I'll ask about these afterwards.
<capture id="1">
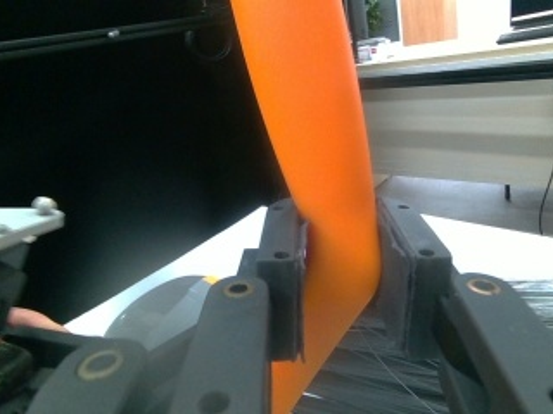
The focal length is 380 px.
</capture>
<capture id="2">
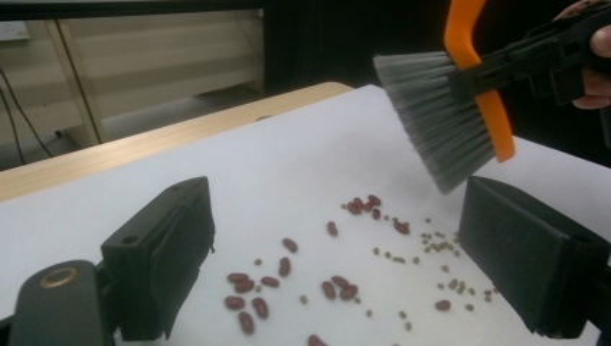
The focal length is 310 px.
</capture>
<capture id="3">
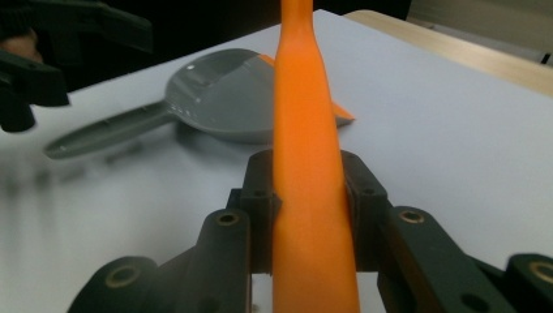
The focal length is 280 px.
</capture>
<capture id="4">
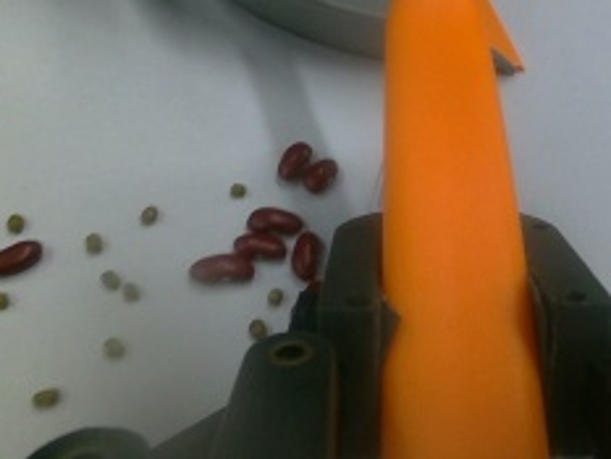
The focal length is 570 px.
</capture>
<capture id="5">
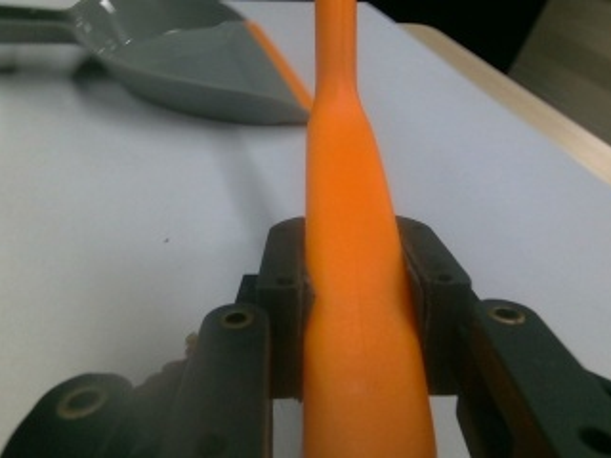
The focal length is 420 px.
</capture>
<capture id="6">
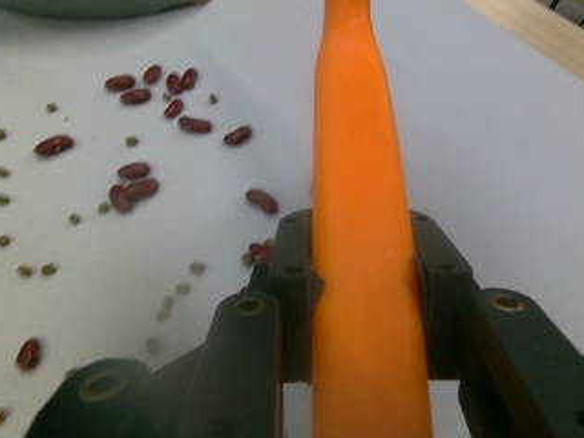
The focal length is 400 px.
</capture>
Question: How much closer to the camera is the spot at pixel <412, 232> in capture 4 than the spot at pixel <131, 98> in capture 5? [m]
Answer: 0.19 m

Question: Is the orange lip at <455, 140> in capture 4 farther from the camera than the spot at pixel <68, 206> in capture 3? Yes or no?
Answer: no

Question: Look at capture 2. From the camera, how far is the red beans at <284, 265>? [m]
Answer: 0.26 m

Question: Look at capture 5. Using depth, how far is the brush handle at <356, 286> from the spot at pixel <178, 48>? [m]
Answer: 0.31 m

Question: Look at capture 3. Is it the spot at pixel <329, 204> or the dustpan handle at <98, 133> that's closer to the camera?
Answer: the spot at pixel <329, 204>

